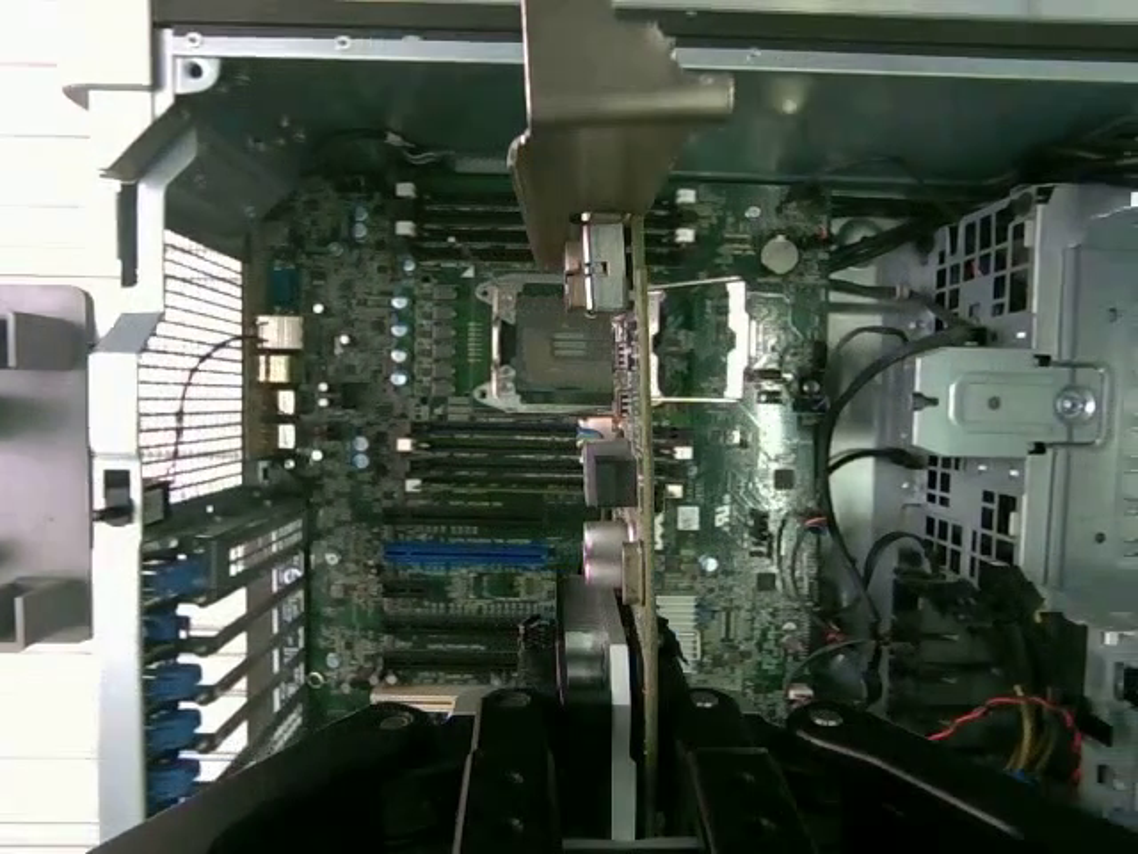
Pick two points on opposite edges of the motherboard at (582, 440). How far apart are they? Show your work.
Physical span ≈ 28.9 cm
Edges: (281, 443), (809, 439)
Span in pixels = sqrt((809 - 281)^2 + (443 - 439)^2) = 528 px
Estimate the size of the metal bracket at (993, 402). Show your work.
Physical span ≈ 8.7 cm
Edges: (914, 402), (1106, 402)
Span in pixels = 1106 - 914 = 192 px
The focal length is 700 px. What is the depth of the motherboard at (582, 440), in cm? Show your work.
Depth = focal length * physical span / span in pixels = 700 * 28.9 / 528 = 38.3 cm
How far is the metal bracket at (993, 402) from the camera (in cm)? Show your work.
Depth = focal length * physical span / span in pixels = 700 * 8.7 / 192 = 31.7 cm
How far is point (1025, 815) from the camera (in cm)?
7.8
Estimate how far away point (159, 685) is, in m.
0.27
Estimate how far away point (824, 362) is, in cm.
38.4
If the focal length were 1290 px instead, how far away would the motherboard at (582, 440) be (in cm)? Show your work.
Depth = focal length * physical span / span in pixels = 1290 * 28.9 / 528 = 70.6 cm
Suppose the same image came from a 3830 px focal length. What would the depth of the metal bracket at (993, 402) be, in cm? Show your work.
Depth = focal length * physical span / span in pixels = 3830 * 8.7 / 192 = 173.5 cm
